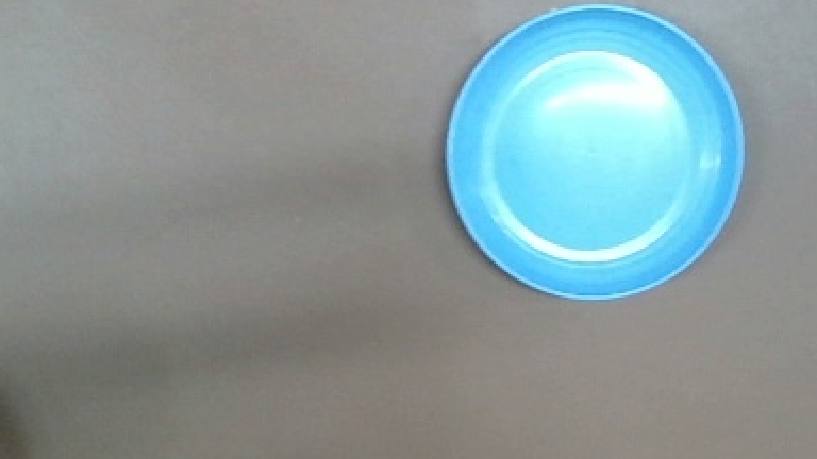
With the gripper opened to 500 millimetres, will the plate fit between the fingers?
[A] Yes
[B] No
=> A
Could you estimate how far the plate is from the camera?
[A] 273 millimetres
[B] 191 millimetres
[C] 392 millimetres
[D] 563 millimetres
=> D
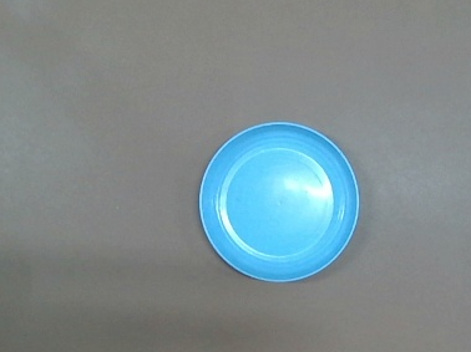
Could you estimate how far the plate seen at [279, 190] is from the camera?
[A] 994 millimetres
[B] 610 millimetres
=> B
